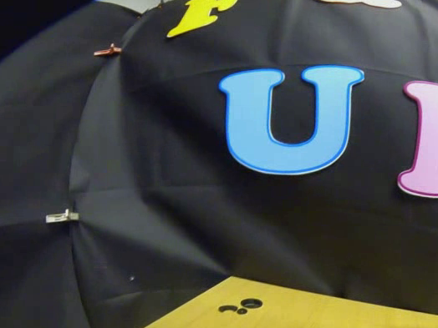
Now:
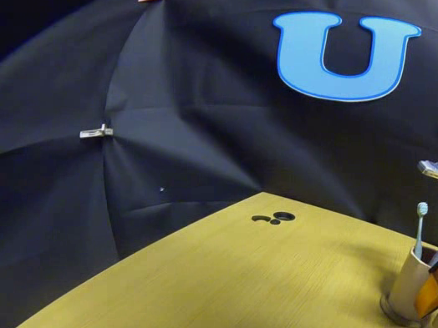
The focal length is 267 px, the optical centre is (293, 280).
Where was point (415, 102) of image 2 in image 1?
[365, 163]
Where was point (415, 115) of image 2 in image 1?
[367, 179]
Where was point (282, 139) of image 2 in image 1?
[241, 221]
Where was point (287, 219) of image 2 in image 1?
[255, 306]
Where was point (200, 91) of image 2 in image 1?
[157, 174]
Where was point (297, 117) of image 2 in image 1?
[252, 197]
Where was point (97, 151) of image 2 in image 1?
[65, 237]
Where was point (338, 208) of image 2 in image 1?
[305, 286]
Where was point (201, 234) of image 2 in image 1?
out of view
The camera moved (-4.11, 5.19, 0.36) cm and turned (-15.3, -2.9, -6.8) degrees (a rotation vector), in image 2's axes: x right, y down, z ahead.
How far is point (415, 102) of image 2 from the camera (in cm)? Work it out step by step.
Match in image 1: (365, 163)
Lens distortion: too large to triangulate
Estimated depth ≈ 40.4 cm
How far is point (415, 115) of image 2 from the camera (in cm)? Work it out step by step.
Match in image 1: (367, 179)
Lens distortion: too large to triangulate
Estimated depth ≈ 42.7 cm
